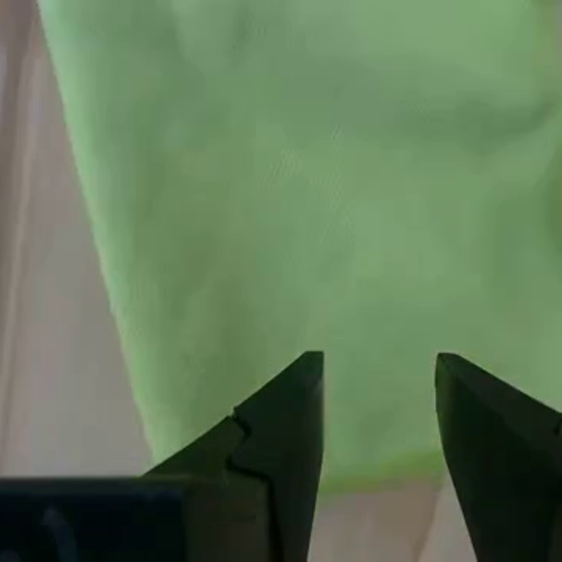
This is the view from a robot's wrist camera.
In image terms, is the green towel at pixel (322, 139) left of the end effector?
yes
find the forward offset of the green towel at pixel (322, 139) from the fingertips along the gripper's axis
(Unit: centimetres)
5.7
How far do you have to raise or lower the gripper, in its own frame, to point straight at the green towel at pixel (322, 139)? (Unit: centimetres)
4.5 up
